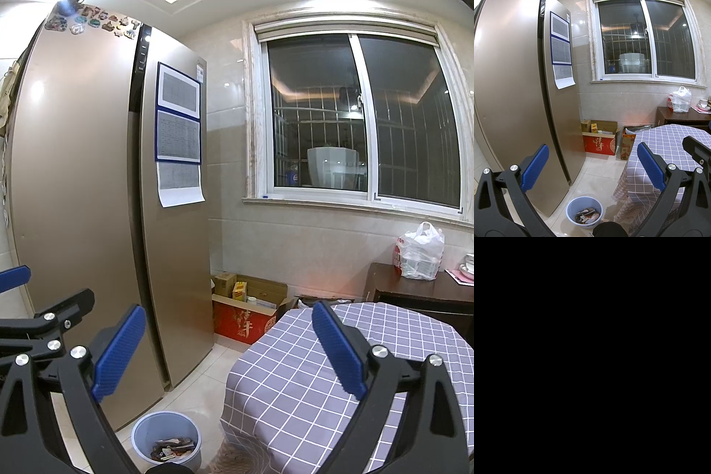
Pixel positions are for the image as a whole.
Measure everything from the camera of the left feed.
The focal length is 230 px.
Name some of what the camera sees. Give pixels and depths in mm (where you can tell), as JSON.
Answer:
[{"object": "dark side table", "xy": [445, 292]}, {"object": "white plastic bag", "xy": [419, 251]}, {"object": "purple checked cloth", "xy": [312, 377], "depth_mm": 329}, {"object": "pale blue trash bin", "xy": [166, 439]}]

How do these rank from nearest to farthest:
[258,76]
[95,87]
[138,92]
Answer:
[95,87] → [138,92] → [258,76]

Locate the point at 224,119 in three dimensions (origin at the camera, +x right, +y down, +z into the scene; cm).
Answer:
(-7.6, -81.6, 141.5)

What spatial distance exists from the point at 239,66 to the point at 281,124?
1.741 ft

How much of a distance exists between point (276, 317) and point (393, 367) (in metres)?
1.328

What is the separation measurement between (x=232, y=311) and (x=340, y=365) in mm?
1413

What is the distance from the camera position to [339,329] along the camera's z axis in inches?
3.46

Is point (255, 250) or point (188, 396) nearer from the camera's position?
point (188, 396)

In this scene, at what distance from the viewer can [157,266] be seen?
2.754 ft

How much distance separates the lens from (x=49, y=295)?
441 mm

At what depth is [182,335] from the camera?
1.027m

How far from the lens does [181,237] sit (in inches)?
37.95

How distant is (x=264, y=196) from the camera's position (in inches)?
56.63

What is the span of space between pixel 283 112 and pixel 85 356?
166.3 cm

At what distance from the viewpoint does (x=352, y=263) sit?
123.0 cm

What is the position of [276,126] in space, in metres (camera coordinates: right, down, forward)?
(0.283, -0.777, 1.438)

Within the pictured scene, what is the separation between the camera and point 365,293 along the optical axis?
1116 millimetres

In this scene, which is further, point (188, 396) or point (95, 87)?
point (188, 396)
